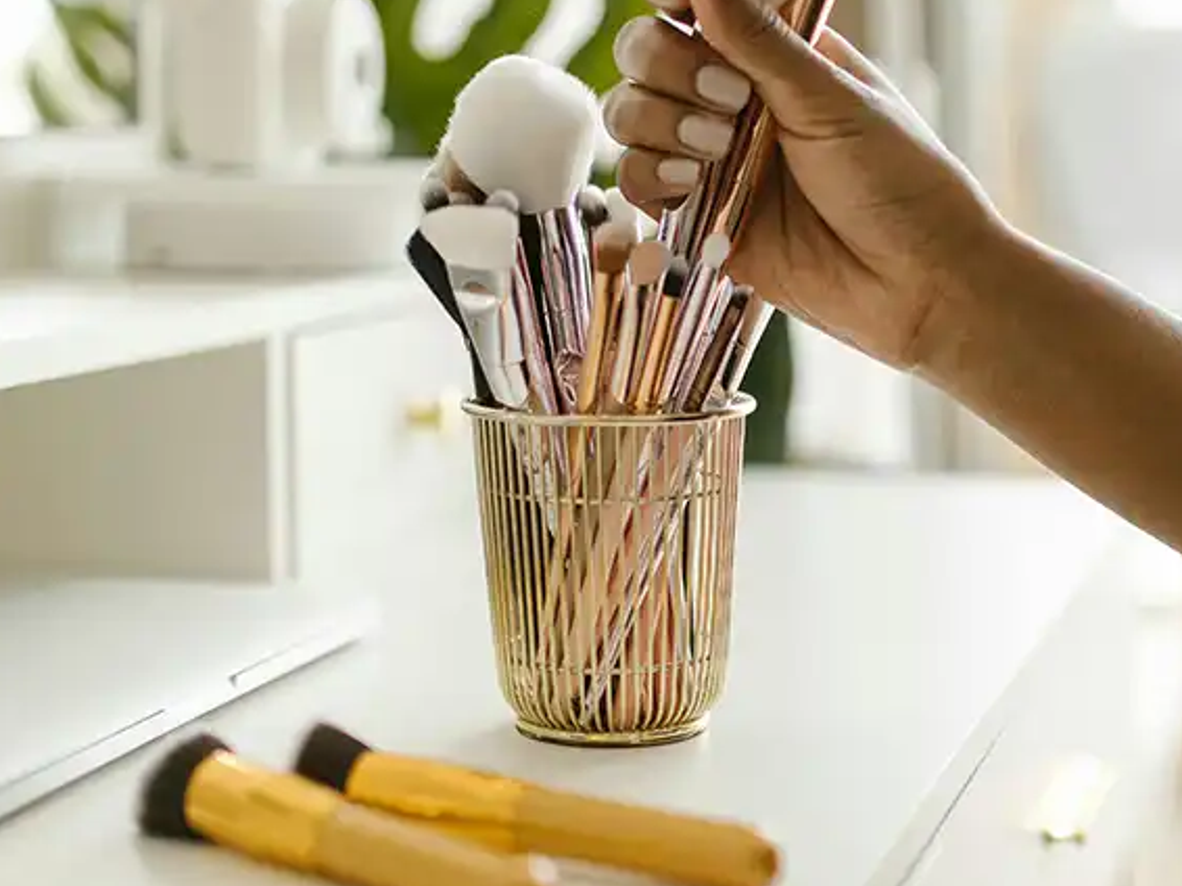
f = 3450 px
Is the wire mesh cup's width under 8 cm? Write 1 for yes and 0 for no.
0

How long would the bamboo handle brush at (546, 818) be if I held it up to a ruler?
13.5 cm

